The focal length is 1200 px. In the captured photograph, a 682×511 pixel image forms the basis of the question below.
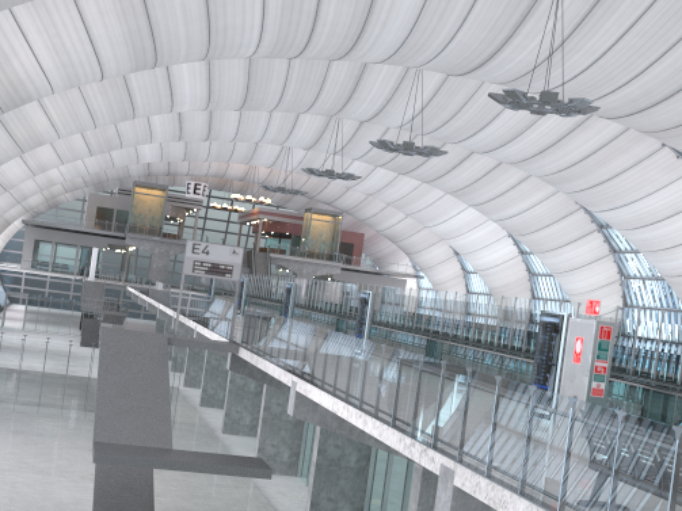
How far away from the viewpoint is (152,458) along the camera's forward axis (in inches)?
951

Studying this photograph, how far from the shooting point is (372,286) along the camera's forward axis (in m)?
44.4

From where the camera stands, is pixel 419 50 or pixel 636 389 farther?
pixel 419 50

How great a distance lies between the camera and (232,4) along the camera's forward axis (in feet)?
146

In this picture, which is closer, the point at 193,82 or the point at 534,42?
the point at 534,42

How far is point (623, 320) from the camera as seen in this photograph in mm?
23731

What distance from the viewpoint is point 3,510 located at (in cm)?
3109

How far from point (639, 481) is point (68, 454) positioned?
34.5 meters

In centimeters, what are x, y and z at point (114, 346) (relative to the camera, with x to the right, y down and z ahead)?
(-561, 226, 2999)

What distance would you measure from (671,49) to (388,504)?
24383 millimetres

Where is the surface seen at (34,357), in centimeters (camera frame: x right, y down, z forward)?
(-1280, 427, 5070)

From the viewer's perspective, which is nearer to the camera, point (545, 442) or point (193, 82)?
point (545, 442)

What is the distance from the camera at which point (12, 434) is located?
145 feet

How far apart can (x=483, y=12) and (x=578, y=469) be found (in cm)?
3762

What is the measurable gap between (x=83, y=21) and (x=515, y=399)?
113 feet

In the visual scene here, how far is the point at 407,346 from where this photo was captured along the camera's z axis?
1303 inches

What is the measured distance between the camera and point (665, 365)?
21771 mm

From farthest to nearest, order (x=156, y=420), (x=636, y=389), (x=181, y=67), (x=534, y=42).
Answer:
(x=181, y=67)
(x=534, y=42)
(x=156, y=420)
(x=636, y=389)

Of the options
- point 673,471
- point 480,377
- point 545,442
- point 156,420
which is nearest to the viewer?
point 673,471

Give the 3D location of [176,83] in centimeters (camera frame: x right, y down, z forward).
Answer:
(-849, -891, 6312)

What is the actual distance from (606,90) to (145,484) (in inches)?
1153

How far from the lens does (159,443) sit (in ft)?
85.0

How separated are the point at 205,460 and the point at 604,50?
95.8ft
